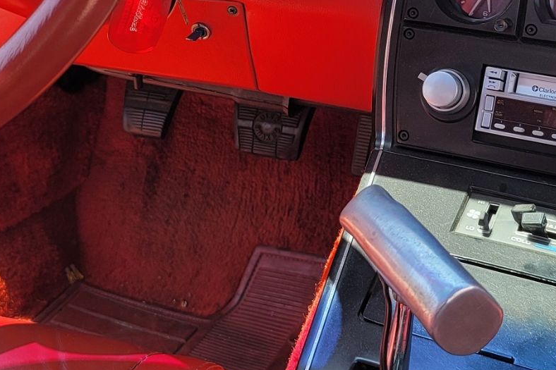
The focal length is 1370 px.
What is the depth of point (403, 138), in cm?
94.5
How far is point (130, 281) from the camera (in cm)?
131.7
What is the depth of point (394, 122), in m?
0.949
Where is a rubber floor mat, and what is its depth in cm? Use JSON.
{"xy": [218, 335], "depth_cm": 123.3}
